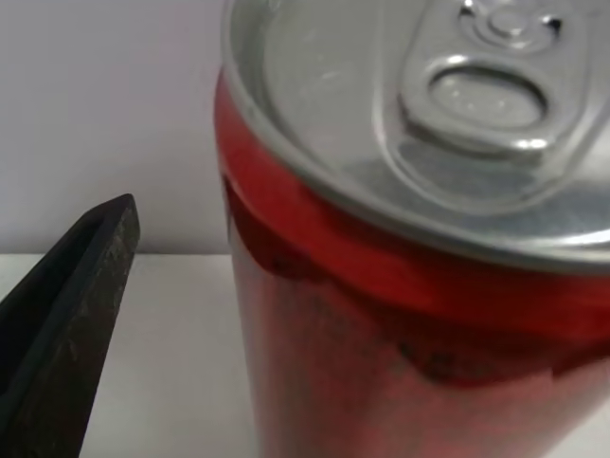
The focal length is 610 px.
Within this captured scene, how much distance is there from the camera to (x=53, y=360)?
0.082m

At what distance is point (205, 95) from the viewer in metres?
0.172

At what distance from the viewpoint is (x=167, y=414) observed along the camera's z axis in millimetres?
188

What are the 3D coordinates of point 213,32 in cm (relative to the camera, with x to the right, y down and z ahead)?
(-2.3, -5.0, 15.6)

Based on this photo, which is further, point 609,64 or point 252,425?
point 252,425

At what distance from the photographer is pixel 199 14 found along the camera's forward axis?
15.1 cm

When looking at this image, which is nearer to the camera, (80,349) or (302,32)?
(80,349)

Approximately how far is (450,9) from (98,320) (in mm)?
113

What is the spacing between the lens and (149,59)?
0.532ft

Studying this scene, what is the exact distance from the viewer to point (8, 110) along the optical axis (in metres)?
0.176

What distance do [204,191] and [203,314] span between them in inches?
1.66

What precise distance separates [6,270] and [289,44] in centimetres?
13.4

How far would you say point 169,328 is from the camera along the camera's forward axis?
0.674 ft

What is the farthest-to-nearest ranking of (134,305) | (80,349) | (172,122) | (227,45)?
(134,305)
(172,122)
(227,45)
(80,349)

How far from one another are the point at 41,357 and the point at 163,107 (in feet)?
0.357

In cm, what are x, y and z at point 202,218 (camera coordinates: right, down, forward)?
(-3.6, -0.4, 21.6)

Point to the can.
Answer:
[386, 412]

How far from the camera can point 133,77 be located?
0.547ft
